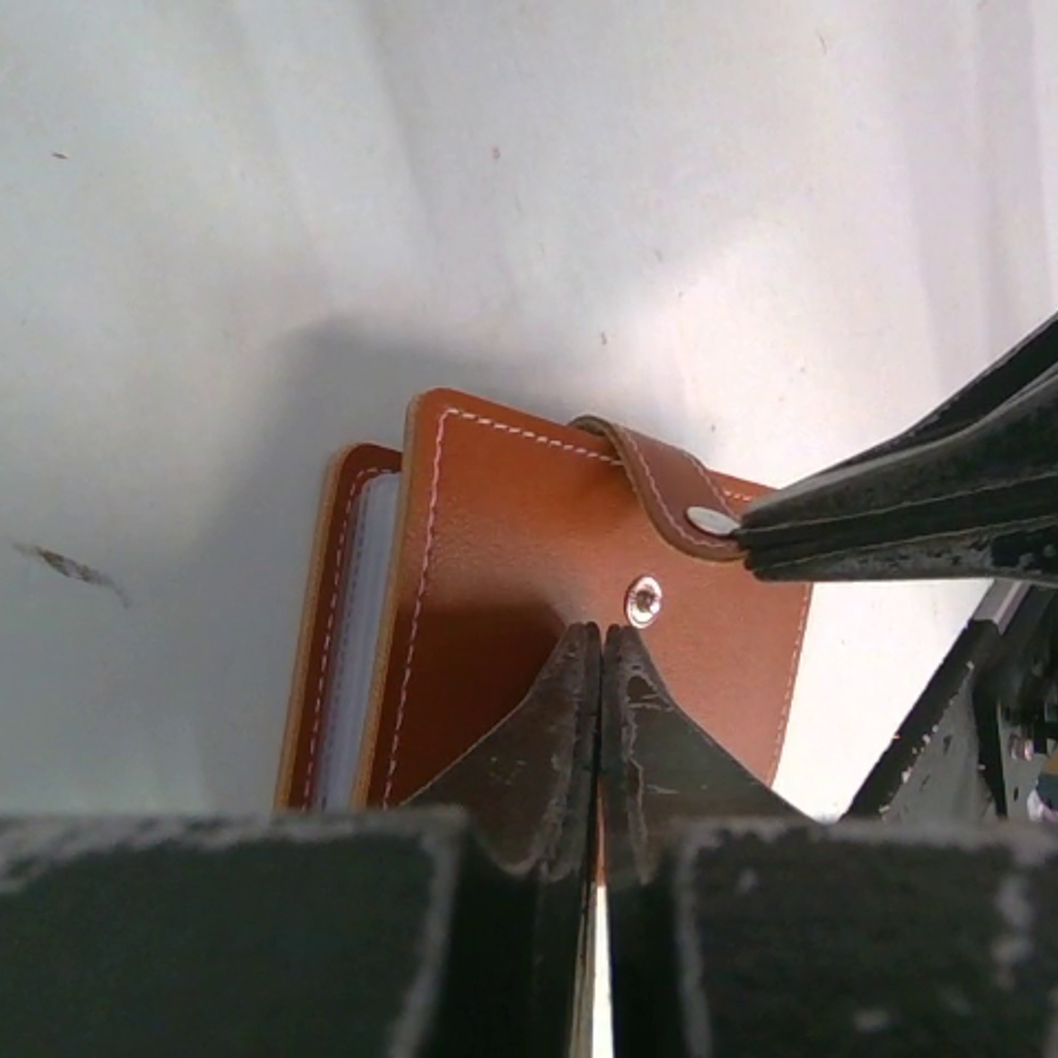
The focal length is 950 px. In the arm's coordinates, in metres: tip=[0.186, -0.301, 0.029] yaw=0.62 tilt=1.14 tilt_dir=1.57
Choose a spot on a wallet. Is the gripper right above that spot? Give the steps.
Wallet: pixel (538, 527)
Spot straight below the gripper: (485, 631)
Gap right in the image ≈ -0.011 m (as if seen from straight overhead; perspective puts the point's pixel right of the landing spot)
Gap up in the image ≈ 0.019 m
Image right, in the arm's axes = (cos(yaw), sin(yaw)) = (cos(0.62), sin(0.62)) = (0.814, 0.581)
Image up, in the arm's axes = (-sin(yaw), cos(yaw)) = (-0.581, 0.814)
Move = gap right × image right + gap up × image up = -0.011 × (0.814, 0.581) + 0.019 × (-0.581, 0.814) = (-0.020, 0.009) m
Goal = tip + move = (0.186, -0.301) + (-0.020, 0.009) = (0.166, -0.292) m
Length of the move = √((-0.020)² + 0.009²) = 0.022 m
Lined up (within 0.02 m)? 0.022 ≥ 0.02, so no
